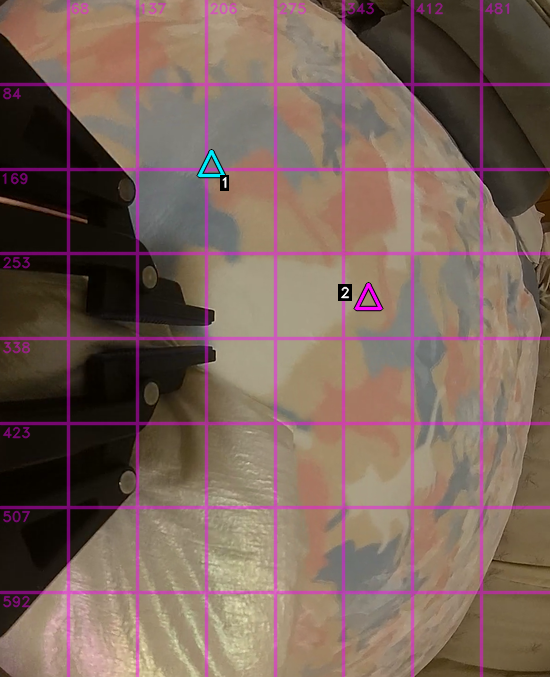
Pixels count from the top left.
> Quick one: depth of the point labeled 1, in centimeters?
16 centimeters
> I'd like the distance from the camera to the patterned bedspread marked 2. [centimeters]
23 centimeters
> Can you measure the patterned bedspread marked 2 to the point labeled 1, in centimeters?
16 centimeters
